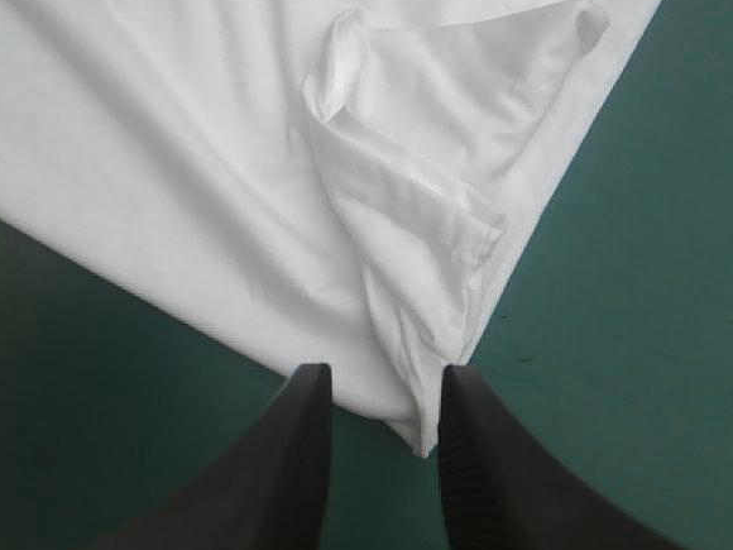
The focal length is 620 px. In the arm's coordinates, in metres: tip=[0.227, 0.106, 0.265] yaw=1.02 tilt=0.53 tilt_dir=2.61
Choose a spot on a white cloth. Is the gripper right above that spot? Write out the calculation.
White cloth: at (314, 161)
Going straight down, the gripper lands at: (384, 373)
Error right in the picture ≈ -0.037 m
Error up in the picture ≈ 0.104 m
Picture right, in the arm's axes = (cos(yaw), sin(yaw)) = (cos(1.02), sin(1.02)) = (0.523, 0.852)
Picture up, in the arm's axes = (-sin(yaw), cos(yaw)) = (-0.852, 0.523)
Move = error right · picture right + error up · picture up = -0.037 · (0.523, 0.852) + 0.104 · (-0.852, 0.523) = (-0.108, 0.023) m
Target = tip + move = (0.227, 0.106) + (-0.108, 0.023) = (0.119, 0.129) m
Distance to move = √((-0.108)² + 0.023²) = 0.110 m
Lined up (within 0.02 m)? 0.110 ≥ 0.02, so no
